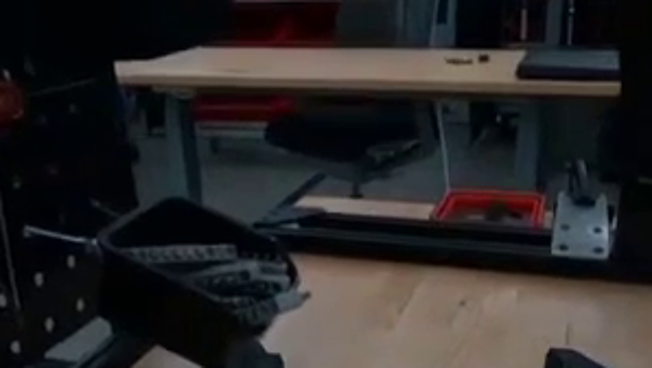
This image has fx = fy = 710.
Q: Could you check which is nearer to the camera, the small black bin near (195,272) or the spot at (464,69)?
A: The small black bin near (195,272)
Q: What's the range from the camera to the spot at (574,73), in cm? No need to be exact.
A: 184 cm
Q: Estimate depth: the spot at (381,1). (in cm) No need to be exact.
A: 272 cm
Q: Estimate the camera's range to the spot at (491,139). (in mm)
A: 3553 mm
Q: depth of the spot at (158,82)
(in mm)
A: 2255 mm
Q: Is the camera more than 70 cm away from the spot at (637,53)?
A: No
